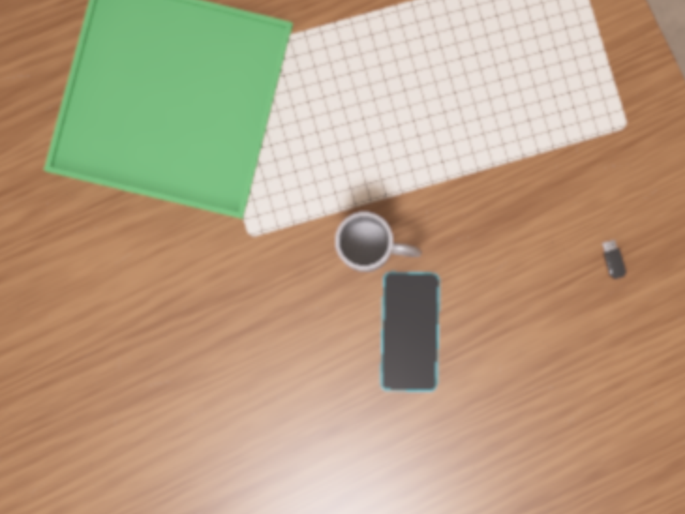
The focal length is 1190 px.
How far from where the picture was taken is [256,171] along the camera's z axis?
149.2cm

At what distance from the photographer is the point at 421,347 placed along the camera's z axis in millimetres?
1466

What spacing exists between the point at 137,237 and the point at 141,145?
4.47 inches

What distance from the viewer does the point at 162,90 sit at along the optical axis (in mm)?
1499

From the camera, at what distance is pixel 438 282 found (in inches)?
57.84

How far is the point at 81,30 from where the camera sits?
149.6 centimetres

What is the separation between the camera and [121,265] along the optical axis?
149.4 cm

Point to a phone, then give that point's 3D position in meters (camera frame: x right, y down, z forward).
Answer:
(410, 331), at (0.083, 0.091, 1.468)

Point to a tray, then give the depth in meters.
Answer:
(169,96), 1.498 meters

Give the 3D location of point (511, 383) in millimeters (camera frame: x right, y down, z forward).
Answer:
(209, 157, 1468)

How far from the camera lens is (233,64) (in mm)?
1497

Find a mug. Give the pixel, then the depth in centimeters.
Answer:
(368, 242), 147.9 centimeters

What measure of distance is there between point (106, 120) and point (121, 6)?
0.474ft

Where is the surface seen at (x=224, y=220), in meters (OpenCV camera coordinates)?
(-0.145, -0.045, 1.491)

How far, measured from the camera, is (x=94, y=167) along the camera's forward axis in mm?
1498
